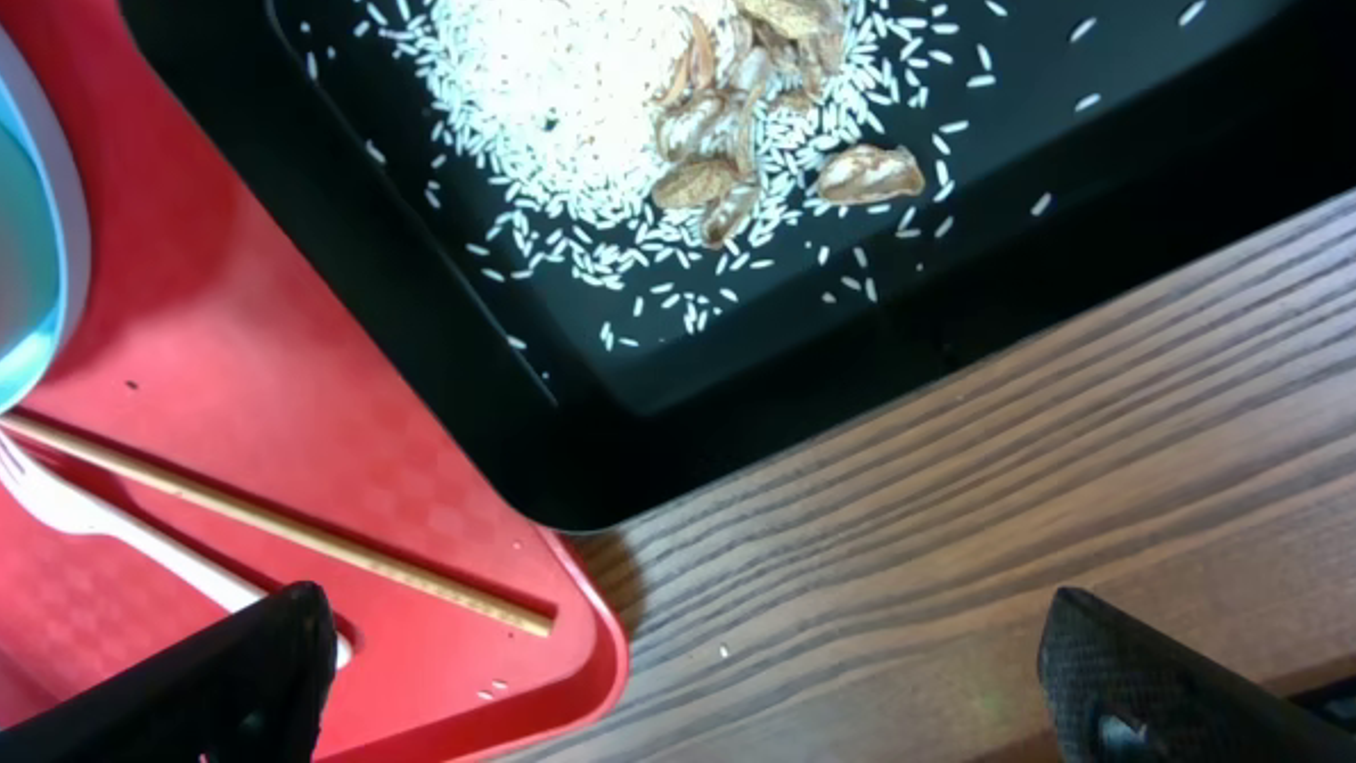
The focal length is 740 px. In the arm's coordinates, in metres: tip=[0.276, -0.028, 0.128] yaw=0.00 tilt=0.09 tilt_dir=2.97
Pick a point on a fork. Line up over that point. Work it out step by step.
Fork: at (51, 499)
Going straight down, the gripper lands at: (728, 285)
Gap right in the image ~ -0.250 m
Gap up in the image ~ -0.091 m
Image right, in the arm's axes = (cos(yaw), sin(yaw)) = (cos(0.00), sin(0.00)) = (1.000, 0.000)
Image up, in the arm's axes = (-sin(yaw), cos(yaw)) = (0.000, 1.000)
Move = gap right * image right + gap up * image up = -0.250 * (1.000, 0.000) + (-0.091) * (0.000, 1.000) = (-0.250, -0.091) m
Target = tip + move = (0.276, -0.028) + (-0.250, -0.091) = (0.026, -0.119) m
Distance to move = sqrt((-0.250)**2 + (-0.091)**2) = 0.266 m
Lined up before the move (within 0.02 m)? 0.266 >= 0.02, so no
